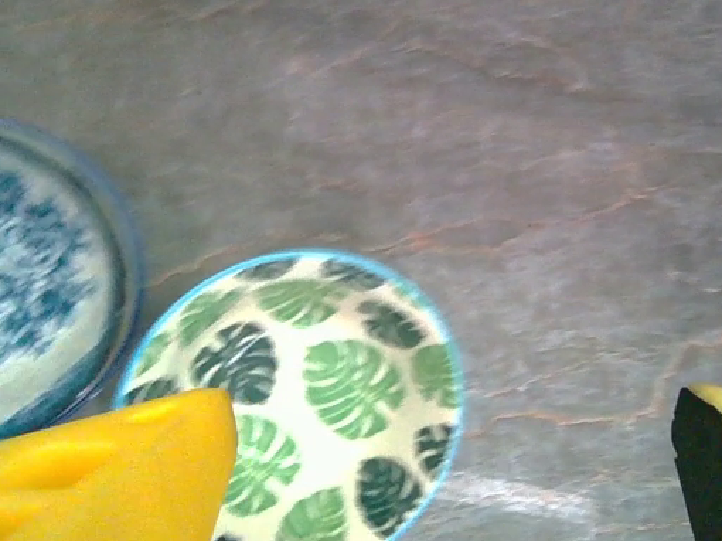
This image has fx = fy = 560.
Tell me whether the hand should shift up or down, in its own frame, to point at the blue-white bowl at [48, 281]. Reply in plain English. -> It's down.
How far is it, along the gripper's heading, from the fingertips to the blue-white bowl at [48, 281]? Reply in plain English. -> That'd be 12.3 centimetres.
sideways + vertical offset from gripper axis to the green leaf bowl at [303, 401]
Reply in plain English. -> You'd move 6.5 centimetres left and 10.8 centimetres down.
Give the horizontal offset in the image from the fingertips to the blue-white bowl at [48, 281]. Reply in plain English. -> 16.8 centimetres left, approximately.
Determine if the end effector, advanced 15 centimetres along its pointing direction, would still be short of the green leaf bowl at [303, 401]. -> Nope.
